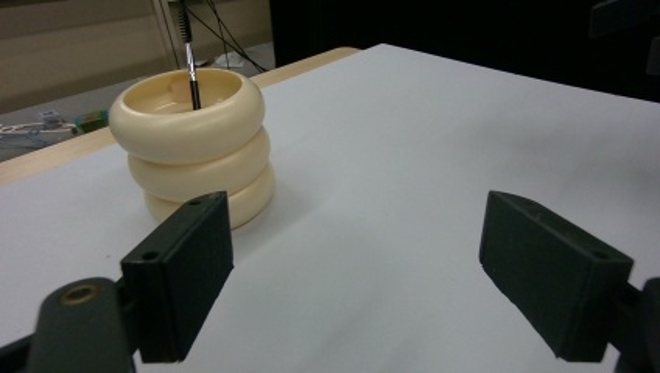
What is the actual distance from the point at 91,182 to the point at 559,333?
0.365 metres

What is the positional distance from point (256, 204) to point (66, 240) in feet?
0.480

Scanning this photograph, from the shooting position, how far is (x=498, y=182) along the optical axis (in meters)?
0.309

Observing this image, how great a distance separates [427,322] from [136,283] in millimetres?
178

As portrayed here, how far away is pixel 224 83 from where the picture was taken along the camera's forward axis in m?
0.268

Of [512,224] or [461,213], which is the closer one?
[512,224]

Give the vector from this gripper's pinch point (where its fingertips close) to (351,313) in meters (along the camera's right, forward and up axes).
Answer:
(0.003, 0.093, -0.070)

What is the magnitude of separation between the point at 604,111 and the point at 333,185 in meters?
0.373

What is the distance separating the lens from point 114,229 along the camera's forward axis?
26.4 centimetres

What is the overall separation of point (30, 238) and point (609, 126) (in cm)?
58.0

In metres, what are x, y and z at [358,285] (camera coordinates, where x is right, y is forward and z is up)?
(0.019, 0.223, -0.065)

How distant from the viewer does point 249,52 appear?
6.939 feet

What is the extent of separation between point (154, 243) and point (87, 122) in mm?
2011

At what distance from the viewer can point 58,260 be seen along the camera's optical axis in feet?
0.786

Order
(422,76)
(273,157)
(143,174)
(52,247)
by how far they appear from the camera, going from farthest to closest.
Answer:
1. (422,76)
2. (273,157)
3. (52,247)
4. (143,174)

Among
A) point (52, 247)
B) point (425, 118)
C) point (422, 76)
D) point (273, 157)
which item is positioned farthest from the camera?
point (422, 76)

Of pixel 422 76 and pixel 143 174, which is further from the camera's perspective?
pixel 422 76

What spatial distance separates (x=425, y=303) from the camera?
0.694ft

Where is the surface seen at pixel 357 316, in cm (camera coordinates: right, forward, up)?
(1.7, 20.5, -7.9)

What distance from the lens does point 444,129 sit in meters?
0.387

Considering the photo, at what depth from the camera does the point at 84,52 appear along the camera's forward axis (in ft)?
4.248

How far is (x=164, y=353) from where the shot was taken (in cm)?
6.9

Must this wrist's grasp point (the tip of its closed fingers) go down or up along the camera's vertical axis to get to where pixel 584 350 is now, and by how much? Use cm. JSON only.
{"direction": "down", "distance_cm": 2.6}

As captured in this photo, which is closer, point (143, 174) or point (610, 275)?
point (610, 275)

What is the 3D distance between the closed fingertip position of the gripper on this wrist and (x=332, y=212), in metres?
0.166

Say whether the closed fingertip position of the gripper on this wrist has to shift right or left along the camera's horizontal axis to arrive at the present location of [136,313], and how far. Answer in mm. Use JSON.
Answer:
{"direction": "left", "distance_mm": 47}

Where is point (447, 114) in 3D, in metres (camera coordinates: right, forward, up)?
(0.145, 0.417, 0.090)
